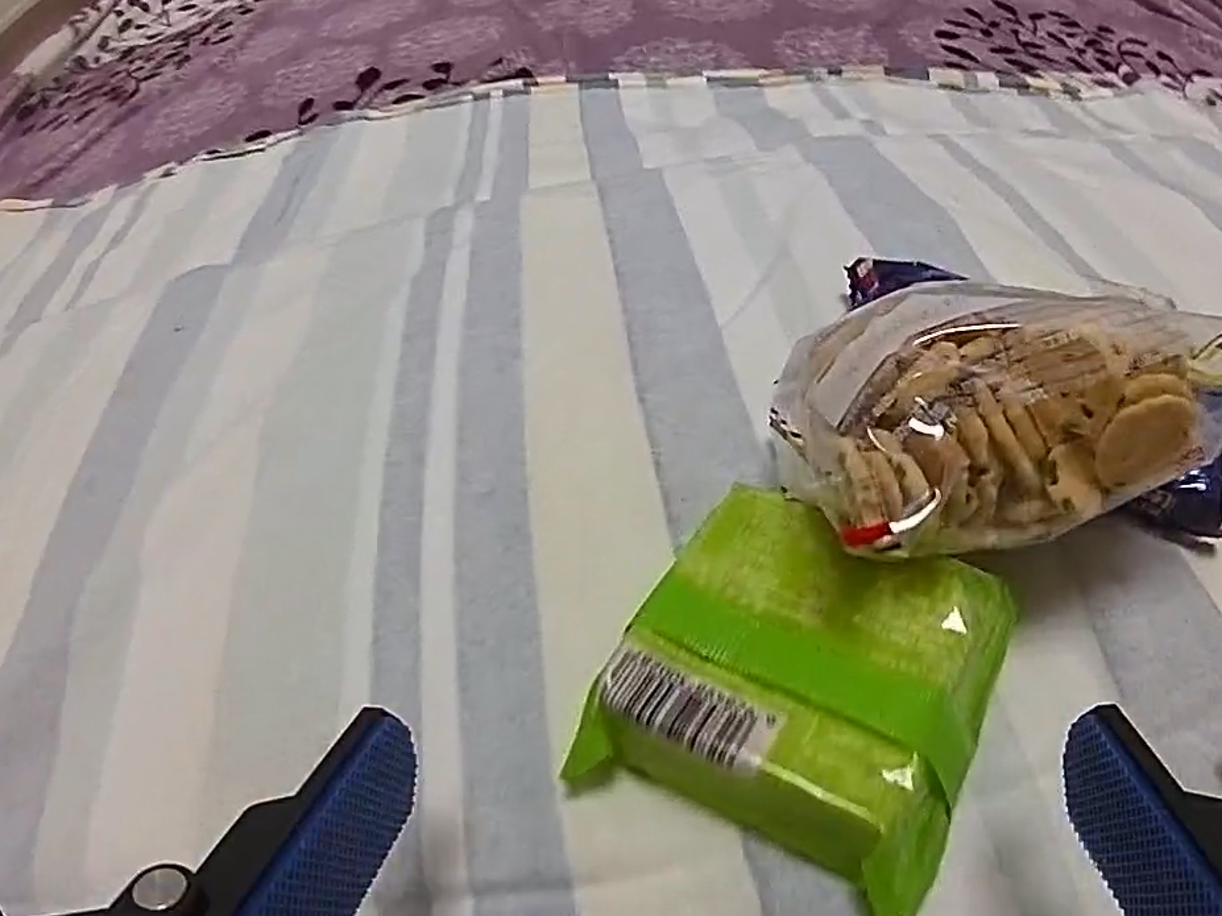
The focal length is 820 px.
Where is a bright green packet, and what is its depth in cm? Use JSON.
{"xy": [803, 687], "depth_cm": 13.0}
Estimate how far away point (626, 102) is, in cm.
46.0
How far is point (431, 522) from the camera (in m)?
0.186
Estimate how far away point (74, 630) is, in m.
0.159
